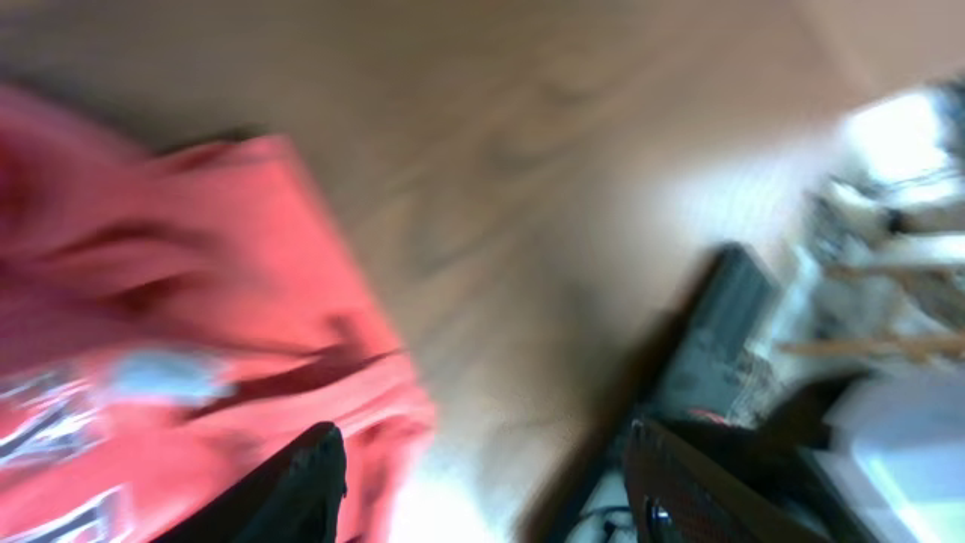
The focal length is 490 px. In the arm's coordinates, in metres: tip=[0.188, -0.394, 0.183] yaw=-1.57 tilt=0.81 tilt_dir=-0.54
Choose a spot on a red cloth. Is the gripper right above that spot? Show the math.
Red cloth: pixel (175, 251)
Going straight down, the gripper lands at: (314, 400)
Error right in the picture ≈ -0.070 m
Error up in the picture ≈ 0.070 m
Picture right, in the arm's axes = (cos(yaw), sin(yaw)) = (cos(-1.57), sin(-1.57)) = (0.001, -1.000)
Picture up, in the arm's axes = (-sin(yaw), cos(yaw)) = (1.000, 0.001)
Move = error right · picture right + error up · picture up = -0.070 · (0.001, -1.000) + 0.070 · (1.000, 0.001) = (0.070, 0.070) m
Goal = tip + move = (0.188, -0.394) + (0.070, 0.070) = (0.258, -0.324) m
Length of the move = √(0.070² + 0.070²) = 0.099 m
Lined up (within 0.02 m)? 0.099 ≥ 0.02, so no
